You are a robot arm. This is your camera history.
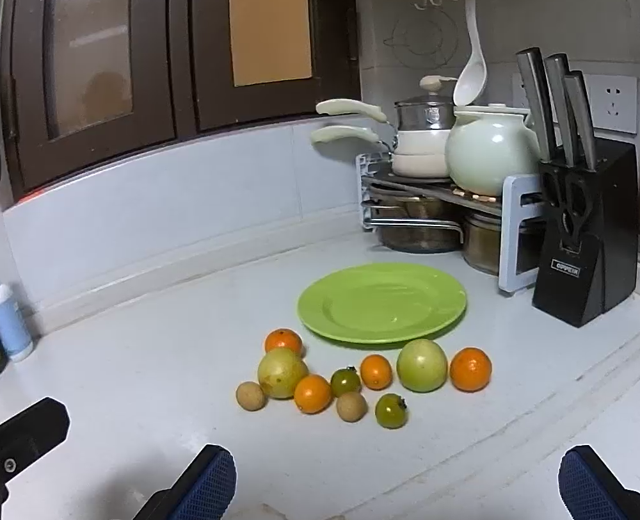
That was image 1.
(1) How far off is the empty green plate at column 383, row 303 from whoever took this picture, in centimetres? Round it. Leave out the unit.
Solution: 52
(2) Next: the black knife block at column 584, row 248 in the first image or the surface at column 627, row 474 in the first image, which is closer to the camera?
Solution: surface at column 627, row 474 in the first image
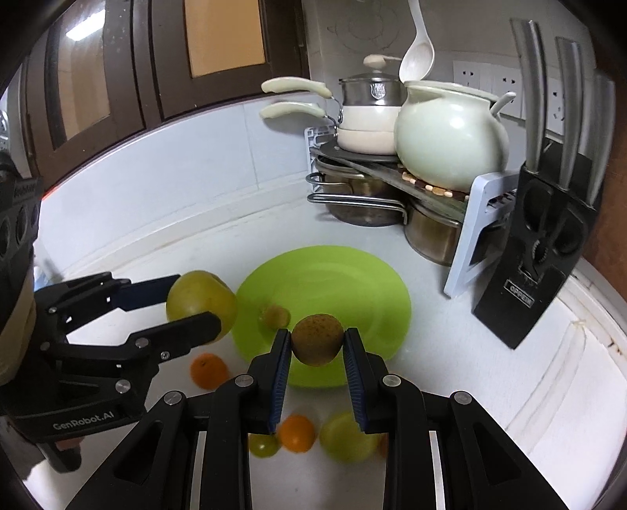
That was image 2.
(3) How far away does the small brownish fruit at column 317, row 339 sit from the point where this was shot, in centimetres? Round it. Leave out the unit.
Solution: 11
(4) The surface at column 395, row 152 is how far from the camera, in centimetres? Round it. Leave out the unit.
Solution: 34
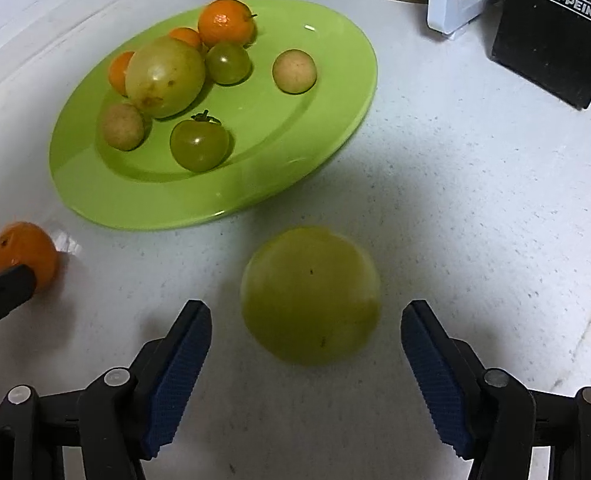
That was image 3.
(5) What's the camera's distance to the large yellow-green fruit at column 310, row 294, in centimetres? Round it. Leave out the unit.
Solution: 11
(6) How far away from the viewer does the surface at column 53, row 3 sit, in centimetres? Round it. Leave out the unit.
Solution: 31
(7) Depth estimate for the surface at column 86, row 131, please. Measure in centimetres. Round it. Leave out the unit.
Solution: 21
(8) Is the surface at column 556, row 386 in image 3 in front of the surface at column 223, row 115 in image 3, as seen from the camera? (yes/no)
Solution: yes
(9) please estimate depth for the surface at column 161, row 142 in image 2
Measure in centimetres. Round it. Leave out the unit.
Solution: 36
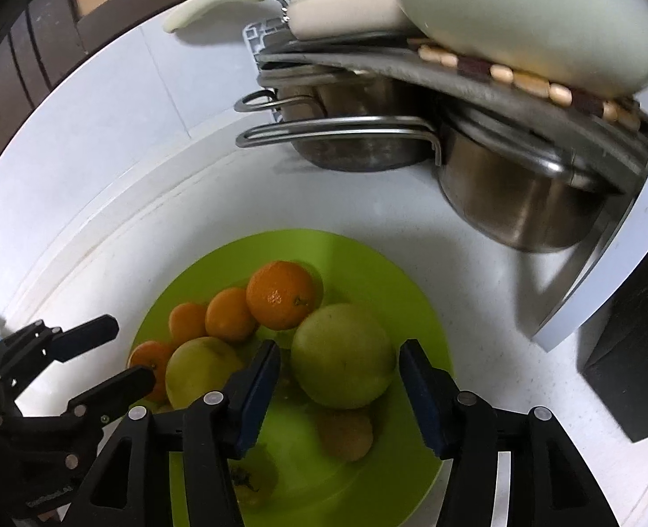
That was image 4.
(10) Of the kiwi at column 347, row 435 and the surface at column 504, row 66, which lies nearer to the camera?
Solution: surface at column 504, row 66
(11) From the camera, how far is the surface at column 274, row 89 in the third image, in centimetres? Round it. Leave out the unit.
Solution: 21
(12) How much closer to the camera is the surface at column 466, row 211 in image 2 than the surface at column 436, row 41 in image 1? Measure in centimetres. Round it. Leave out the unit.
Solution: 47
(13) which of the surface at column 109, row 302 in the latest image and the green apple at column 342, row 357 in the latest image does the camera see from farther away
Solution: surface at column 109, row 302 in the latest image
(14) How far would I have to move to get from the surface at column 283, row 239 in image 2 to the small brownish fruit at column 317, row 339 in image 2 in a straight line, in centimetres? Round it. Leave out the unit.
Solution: 34
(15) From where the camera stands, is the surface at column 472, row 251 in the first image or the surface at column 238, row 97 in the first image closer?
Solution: surface at column 472, row 251 in the first image
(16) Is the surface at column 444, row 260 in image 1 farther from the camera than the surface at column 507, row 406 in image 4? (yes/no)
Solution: yes
